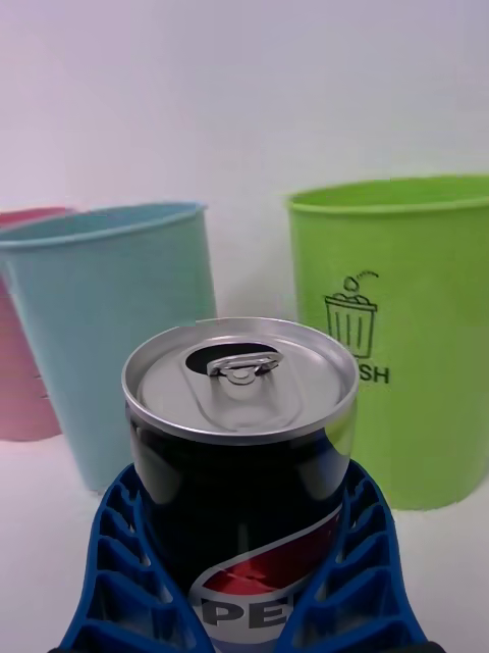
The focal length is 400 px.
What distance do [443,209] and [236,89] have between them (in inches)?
11.26

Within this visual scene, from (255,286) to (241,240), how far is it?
5.7 centimetres

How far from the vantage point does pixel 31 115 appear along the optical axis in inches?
22.82

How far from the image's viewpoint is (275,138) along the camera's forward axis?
0.397 metres

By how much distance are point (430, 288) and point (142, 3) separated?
42.8cm

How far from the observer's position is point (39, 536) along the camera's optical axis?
1.021 feet

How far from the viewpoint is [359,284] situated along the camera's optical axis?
0.238 m

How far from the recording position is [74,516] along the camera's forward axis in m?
0.326

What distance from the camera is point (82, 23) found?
1.532ft

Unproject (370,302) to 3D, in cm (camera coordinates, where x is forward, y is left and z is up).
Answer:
(23.8, -7.7, 1.6)

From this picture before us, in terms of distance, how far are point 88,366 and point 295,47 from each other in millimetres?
327

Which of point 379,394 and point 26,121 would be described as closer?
point 379,394

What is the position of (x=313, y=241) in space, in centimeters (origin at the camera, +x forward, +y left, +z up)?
(24.9, -4.5, 5.5)

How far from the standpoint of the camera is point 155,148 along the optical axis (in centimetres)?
48.2

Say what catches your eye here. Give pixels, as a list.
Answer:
- can (239,430)

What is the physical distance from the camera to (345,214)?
0.223 meters

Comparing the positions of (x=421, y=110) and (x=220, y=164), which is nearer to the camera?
(x=421, y=110)

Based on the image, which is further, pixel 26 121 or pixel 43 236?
pixel 26 121
